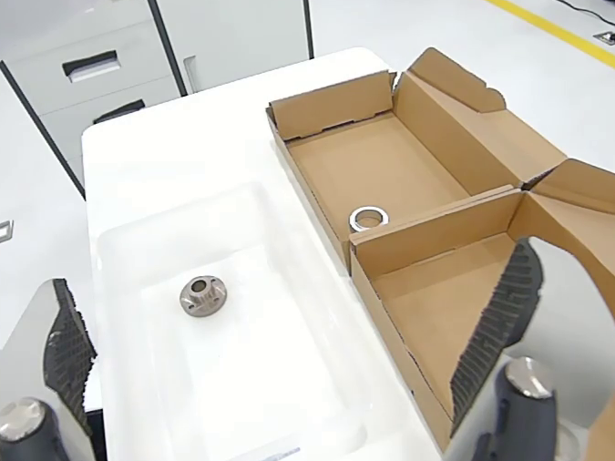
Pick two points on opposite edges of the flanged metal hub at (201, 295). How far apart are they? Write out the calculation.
True size ≈ 5.4 cm
Edge pixels: (180, 303), (225, 288)
Size in the image = √((225 - 180)² + (303 - 288)²) = 47 px
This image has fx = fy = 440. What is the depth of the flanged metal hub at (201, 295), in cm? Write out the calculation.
Distance from the camera = focal length · true size / size in the image = 440 · 5.4 / 47 = 50.6 cm
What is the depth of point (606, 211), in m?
0.569
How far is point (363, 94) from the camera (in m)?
0.709
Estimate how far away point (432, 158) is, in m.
0.650
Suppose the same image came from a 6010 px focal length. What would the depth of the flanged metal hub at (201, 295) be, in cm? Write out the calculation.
Distance from the camera = focal length · true size / size in the image = 6010 · 5.4 / 47 = 690.5 cm
